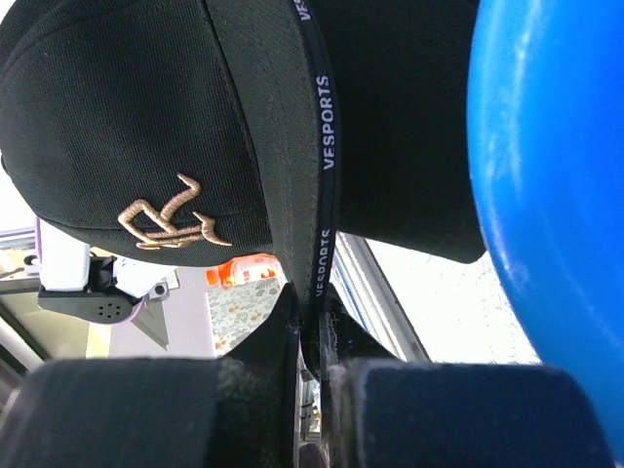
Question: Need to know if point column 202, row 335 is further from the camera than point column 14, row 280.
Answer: yes

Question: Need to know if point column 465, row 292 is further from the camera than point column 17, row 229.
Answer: no

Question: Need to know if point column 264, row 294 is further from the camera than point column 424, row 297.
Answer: yes

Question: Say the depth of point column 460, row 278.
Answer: 27.4 centimetres

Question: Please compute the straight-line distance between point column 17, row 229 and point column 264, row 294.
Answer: 186.3 centimetres

